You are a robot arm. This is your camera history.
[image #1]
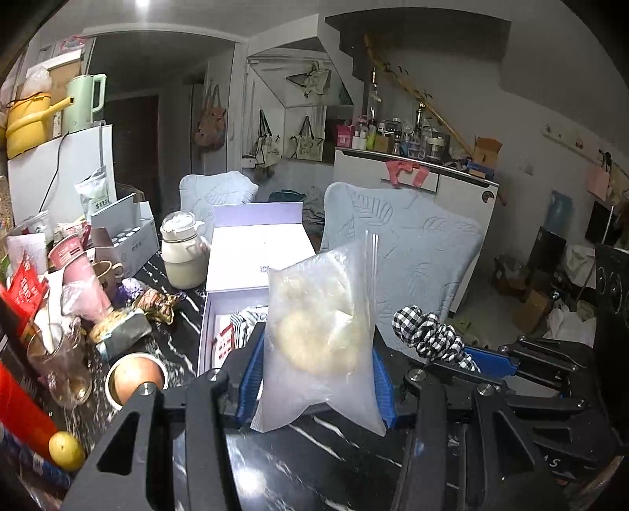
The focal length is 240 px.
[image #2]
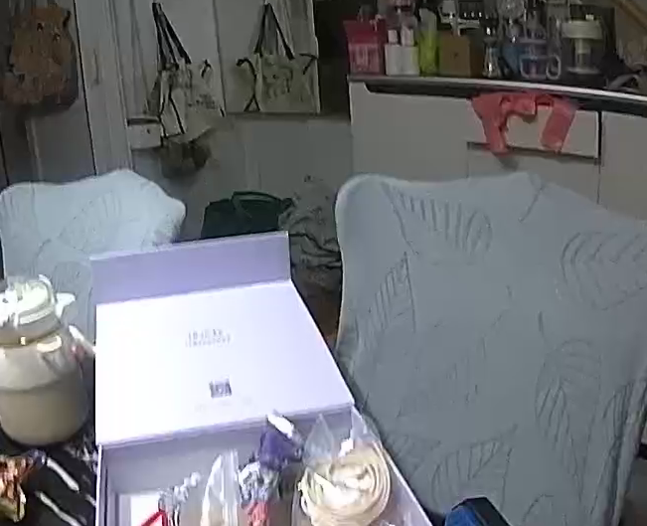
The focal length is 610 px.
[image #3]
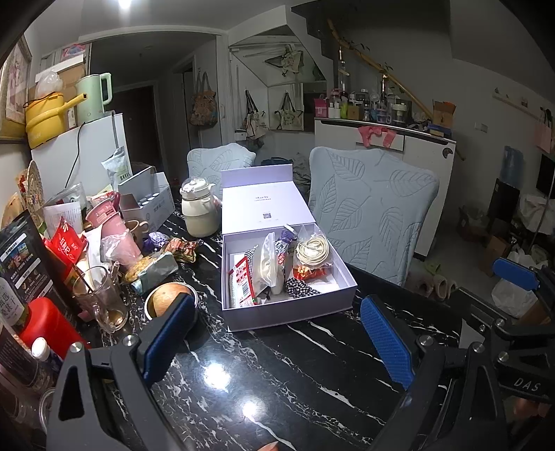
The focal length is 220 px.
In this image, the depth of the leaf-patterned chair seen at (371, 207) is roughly six hundred thirty-two millimetres.
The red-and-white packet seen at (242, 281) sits three hundred eighty millimetres from the camera.
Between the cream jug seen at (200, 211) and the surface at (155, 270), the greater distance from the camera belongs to the cream jug seen at (200, 211).
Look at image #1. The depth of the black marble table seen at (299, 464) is two hundred nine millimetres.
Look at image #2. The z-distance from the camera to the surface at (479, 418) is six hundred seventy-one millimetres.
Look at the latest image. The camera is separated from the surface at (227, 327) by three hundred twenty-eight millimetres.
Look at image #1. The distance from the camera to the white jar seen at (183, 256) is four hundred thirty-seven millimetres.
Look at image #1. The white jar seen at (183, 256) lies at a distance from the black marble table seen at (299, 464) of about four hundred eighteen millimetres.
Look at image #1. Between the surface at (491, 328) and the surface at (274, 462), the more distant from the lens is the surface at (491, 328).
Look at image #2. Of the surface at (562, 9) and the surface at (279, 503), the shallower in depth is the surface at (279, 503).
